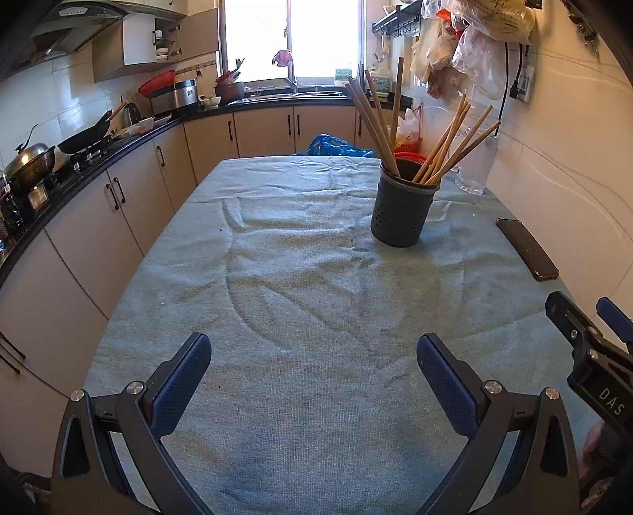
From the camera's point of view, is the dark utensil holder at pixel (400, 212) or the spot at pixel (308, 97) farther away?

spot at pixel (308, 97)

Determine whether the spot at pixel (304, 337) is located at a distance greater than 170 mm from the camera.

Yes.

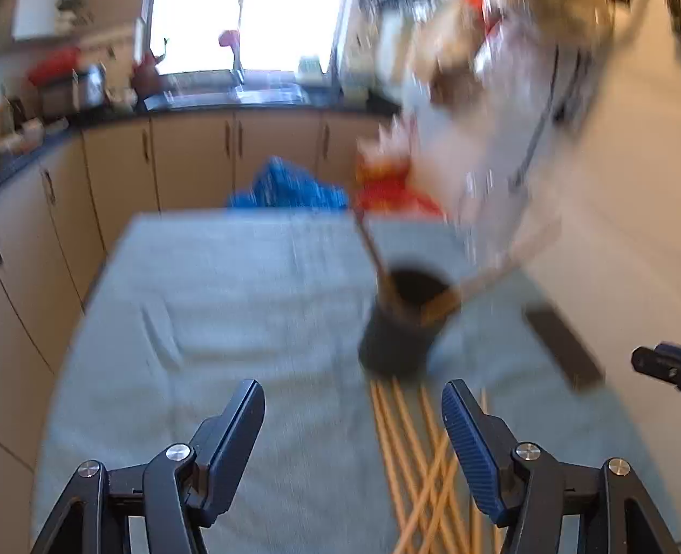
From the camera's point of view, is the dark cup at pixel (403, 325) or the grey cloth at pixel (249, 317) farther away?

grey cloth

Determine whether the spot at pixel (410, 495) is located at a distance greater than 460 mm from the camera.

No.

